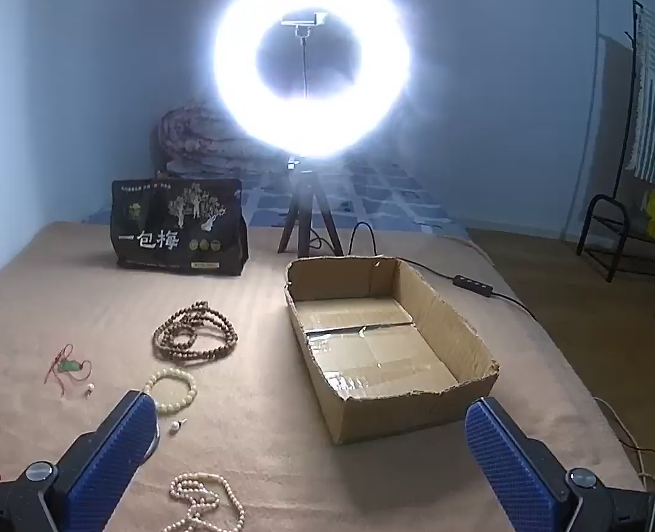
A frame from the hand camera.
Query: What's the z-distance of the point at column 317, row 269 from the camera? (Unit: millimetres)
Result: 513 mm.
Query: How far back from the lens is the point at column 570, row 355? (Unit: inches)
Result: 38.8 in.
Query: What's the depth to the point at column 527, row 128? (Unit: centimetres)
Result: 170.9 cm.
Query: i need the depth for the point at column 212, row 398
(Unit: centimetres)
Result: 34.5 cm.
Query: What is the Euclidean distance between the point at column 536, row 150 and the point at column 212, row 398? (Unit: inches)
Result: 80.9 in.
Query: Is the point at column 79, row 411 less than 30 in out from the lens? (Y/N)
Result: Y.
